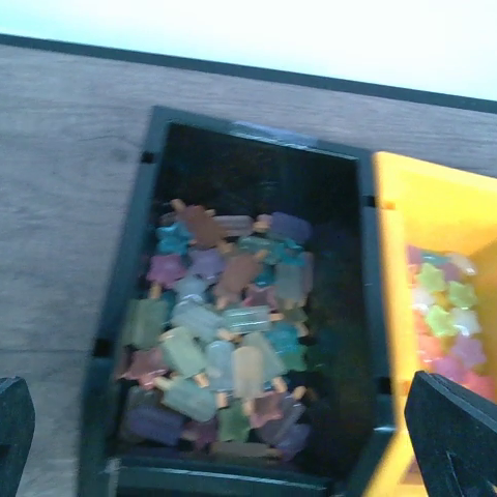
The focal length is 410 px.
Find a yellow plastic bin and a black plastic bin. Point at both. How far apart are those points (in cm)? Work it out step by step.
Yellow plastic bin: at (433, 207), depth: about 23.8 cm
Black plastic bin: at (232, 168), depth: about 22.7 cm
Gap in the image plane: about 12.1 cm
Depth gap = 23.8 - 22.7 = 1.1 cm
Distance = sqrt(gap in the image plane^2 + depth gap^2) = sqrt(12.1^2 + 1.1^2) = 12.1 cm
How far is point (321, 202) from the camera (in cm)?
24.4
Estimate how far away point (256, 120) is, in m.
0.319
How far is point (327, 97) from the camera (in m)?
0.345
